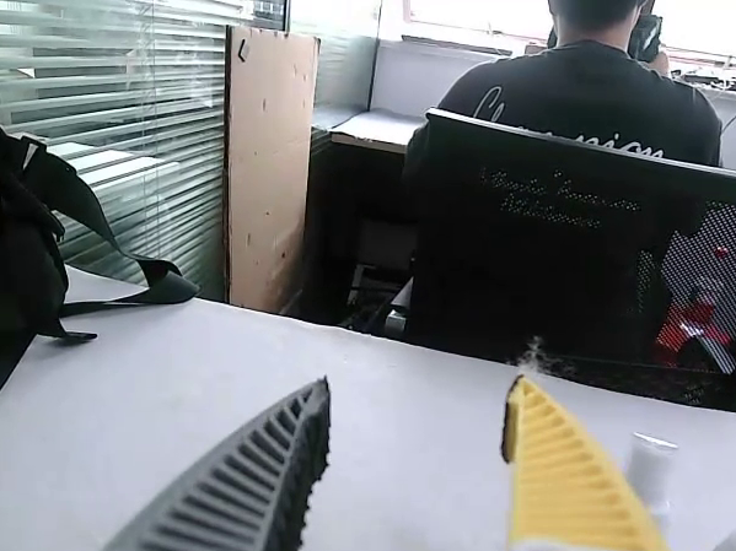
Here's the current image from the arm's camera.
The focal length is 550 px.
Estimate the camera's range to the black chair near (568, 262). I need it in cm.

62.1 centimetres

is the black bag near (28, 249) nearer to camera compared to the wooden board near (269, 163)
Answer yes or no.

yes

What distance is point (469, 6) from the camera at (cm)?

216.7 centimetres

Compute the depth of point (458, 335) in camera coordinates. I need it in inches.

28.7 inches

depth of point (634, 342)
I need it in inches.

25.5 inches

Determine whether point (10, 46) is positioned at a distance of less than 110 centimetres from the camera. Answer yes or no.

yes

